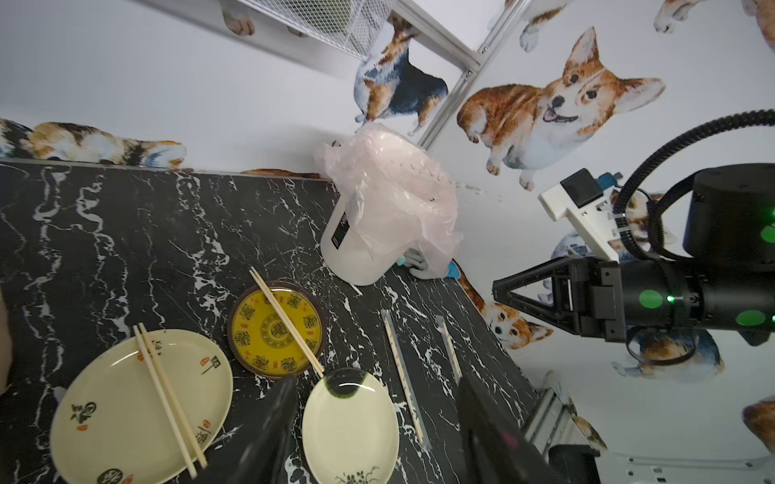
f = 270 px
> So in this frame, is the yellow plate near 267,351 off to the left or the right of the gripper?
left
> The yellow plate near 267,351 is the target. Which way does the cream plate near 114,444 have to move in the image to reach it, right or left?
right
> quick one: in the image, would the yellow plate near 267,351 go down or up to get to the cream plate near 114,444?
down
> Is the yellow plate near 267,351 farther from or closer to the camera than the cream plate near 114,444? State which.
farther
